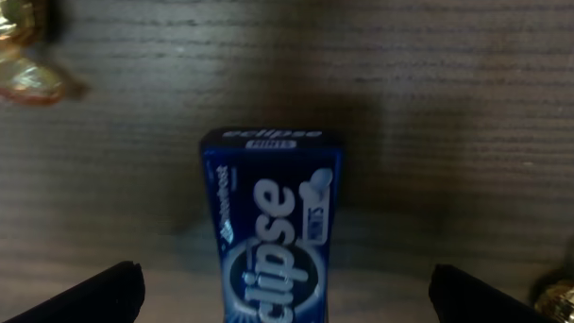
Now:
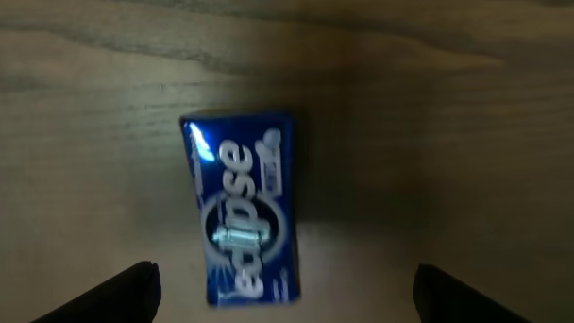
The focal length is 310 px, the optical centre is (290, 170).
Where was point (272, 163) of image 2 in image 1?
moved
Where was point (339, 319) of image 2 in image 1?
out of view
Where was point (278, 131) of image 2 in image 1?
moved
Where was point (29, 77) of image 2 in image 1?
out of view
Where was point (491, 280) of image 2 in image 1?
out of view
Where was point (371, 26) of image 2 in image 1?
out of view
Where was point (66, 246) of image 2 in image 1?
out of view
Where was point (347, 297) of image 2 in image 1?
out of view
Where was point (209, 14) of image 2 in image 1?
out of view
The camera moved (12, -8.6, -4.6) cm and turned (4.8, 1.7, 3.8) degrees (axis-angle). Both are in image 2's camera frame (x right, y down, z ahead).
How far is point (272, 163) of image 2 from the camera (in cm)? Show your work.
Same point in image 1: it moved, so can't triangulate
Depth by eye ≈ 10.5 cm
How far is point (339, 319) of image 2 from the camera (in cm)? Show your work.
Same point in image 1: out of view, so can't triangulate
Depth by eye ≈ 14.8 cm
